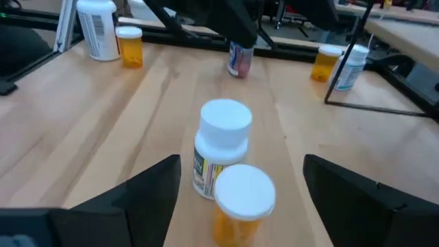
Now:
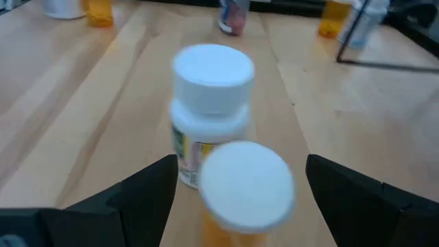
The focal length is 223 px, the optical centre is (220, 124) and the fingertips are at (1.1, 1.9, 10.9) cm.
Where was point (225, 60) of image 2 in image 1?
[234, 111]
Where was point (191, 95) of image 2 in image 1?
[211, 132]
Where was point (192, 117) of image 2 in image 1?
[210, 147]
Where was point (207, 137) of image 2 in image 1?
[219, 161]
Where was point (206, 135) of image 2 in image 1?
[219, 159]
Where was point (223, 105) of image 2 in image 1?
[231, 140]
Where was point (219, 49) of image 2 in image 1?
[229, 104]
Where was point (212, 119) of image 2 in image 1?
[223, 148]
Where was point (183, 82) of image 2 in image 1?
[207, 125]
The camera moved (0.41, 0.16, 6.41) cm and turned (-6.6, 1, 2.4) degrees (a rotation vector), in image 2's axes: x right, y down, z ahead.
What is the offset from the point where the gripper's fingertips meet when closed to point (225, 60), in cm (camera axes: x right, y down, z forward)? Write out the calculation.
In image 1: (234, 111)
Lens distortion: small
With the camera's turn undone = (234, 111) rotated by (6.6, -1, -2.4) degrees = (229, 84)
Shift in y = 84 - 60 = 24 px
Pixels from centre = 84 - 124 = -40 px
Depth = (focal length · move down - pixels from centre · move ahead) / shift = (223 · 0.16 - (-40) · 6.41) / 24 = (35.68 - (-256.4)) / 24 = 292.08 / 24 = 12.2 cm
Right of the camera = (x - centre x) · depth / focal length = (225 - 220) · 12.2 / 223 = 0.3 cm
Down from the camera = (y - centre y) · depth / focal length = (60 - 124) · 12.2 / 223 = -3.5 cm
Offset = (right, down, depth) - fingertips = (0.3, -3.5, 12.2) - (1.1, 1.9, 10.9) = (-0.8, -5.4, 1.3) cm
Would the fingertips close on that exact spot? no
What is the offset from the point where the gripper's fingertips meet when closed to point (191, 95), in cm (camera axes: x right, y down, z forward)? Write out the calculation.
In image 1: (211, 132)
Lens distortion: small
With the camera's turn undone = (211, 132) rotated by (6.6, -1, -2.4) degrees = (207, 107)
Shift in x = 207 - 191 = 16 px
Pixels from centre = 207 - 220 = -13 px
Depth = (focal length · move right - pixels from centre · move ahead) / shift = (223 · 0.41 - (-13) · 6.41) / 16 = (91.43 - (-83.33)) / 16 = 174.76 / 16 = 10.9 cm
Right of the camera = (x - centre x) · depth / focal length = (191 - 220) · 10.9 / 223 = -1.4 cm
Down from the camera = (y - centre y) · depth / focal length = (95 - 124) · 10.9 / 223 = -1.4 cm
Offset = (right, down, depth) - fingertips = (-1.4, -1.4, 10.9) - (1.1, 1.9, 10.9) = (-2.5, -3.3, 0.0) cm
Would the fingertips close on that exact spot? no
